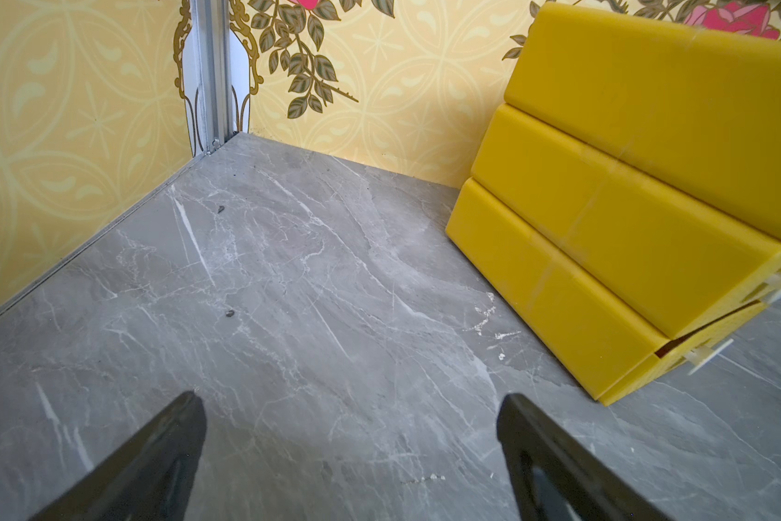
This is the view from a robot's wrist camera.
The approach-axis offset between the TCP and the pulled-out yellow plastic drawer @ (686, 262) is 9 cm.
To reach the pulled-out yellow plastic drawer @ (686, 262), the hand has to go right.
